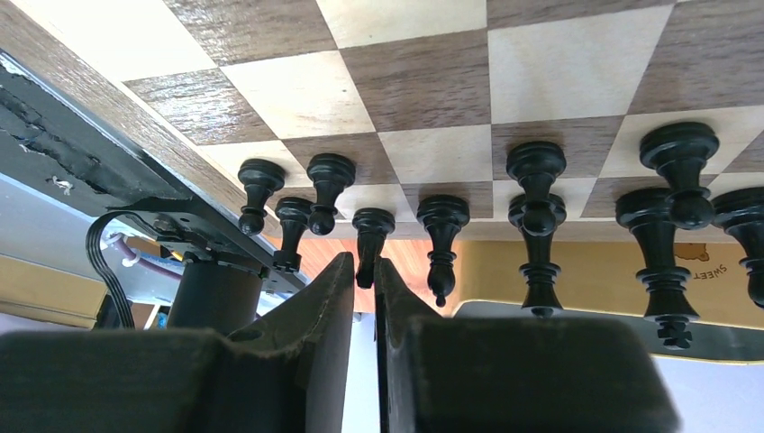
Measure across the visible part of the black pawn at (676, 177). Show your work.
Real size ~ 2.3 cm
Opposite edges: (673, 222), (681, 123)
Size in the image = sqrt((681 - 673)**2 + (222 - 123)**2) = 99 px
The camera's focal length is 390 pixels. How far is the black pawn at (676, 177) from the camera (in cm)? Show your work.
Depth = focal length * real size / size in the image = 390 * 2.3 / 99 = 9.1 cm
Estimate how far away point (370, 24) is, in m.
0.076
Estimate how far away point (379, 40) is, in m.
0.079
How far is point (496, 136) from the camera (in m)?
0.104
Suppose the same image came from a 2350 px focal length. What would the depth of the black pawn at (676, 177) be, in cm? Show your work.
Depth = focal length * real size / size in the image = 2350 * 2.3 / 99 = 54.6 cm
